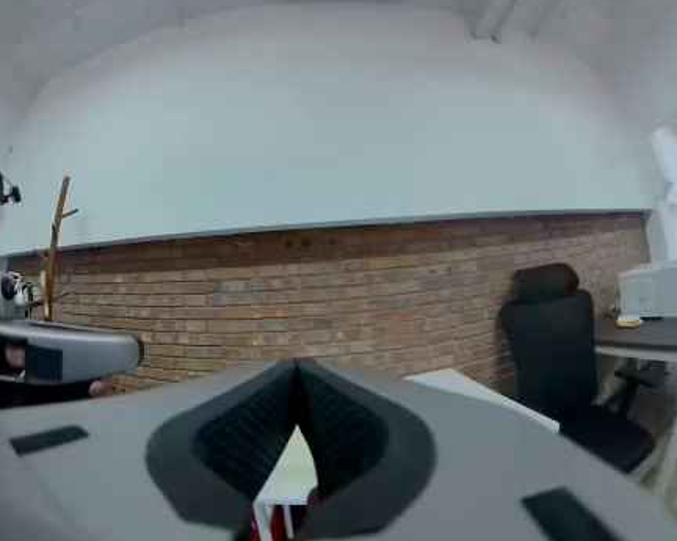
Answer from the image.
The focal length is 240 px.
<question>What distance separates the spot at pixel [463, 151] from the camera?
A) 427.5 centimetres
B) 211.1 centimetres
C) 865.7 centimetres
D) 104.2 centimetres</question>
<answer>D</answer>
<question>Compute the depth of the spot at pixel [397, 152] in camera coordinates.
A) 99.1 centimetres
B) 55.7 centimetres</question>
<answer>A</answer>
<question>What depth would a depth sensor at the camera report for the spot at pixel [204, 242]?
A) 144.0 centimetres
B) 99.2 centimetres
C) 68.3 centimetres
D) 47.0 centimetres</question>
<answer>B</answer>
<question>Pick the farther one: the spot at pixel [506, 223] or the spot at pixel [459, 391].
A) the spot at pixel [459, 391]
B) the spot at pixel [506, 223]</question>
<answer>B</answer>
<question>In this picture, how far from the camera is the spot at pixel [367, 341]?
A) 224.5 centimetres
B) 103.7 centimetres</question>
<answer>B</answer>
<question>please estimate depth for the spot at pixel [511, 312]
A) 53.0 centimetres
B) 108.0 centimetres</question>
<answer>B</answer>
